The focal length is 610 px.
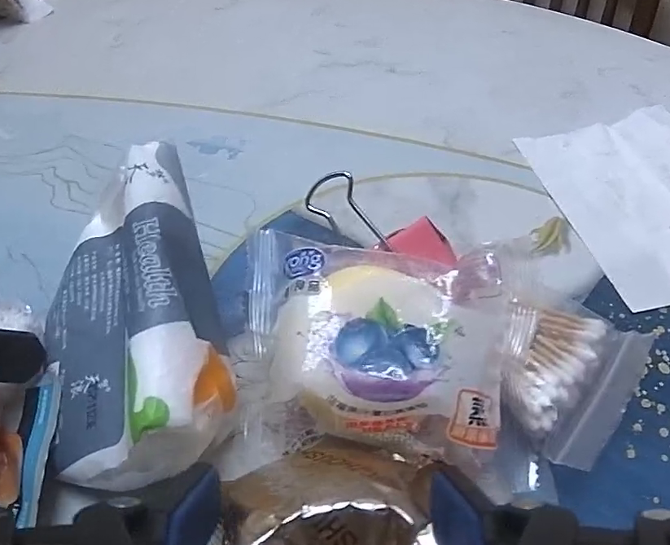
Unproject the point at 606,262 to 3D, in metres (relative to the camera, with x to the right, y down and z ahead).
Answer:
(0.138, -0.007, 0.288)

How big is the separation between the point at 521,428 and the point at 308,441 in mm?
84

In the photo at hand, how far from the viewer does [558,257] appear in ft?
0.95

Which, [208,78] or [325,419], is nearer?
[325,419]

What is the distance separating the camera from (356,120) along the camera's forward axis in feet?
1.23

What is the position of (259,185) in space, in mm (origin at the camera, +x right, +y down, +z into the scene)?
(-41, -48, 326)

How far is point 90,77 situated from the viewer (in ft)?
1.41

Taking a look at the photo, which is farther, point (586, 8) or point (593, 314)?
point (586, 8)

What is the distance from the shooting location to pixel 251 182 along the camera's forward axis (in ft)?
1.08

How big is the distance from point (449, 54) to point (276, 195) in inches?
8.82

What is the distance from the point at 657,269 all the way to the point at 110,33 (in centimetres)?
47.4

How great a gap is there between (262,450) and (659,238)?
24.0 cm

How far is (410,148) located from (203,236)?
0.442 ft

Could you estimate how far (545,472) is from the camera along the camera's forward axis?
0.21 metres

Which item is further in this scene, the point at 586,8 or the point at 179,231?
the point at 586,8

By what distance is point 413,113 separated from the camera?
1.257 feet

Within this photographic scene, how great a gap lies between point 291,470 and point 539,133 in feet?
1.00

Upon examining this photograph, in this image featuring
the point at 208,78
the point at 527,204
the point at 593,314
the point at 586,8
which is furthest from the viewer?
the point at 586,8

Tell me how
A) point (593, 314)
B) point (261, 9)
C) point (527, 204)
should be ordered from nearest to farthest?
point (593, 314)
point (527, 204)
point (261, 9)

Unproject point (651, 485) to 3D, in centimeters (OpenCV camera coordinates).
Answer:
(12.4, 8.0, 20.2)

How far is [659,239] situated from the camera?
300 millimetres

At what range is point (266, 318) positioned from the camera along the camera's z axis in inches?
8.47

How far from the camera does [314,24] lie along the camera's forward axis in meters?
0.49
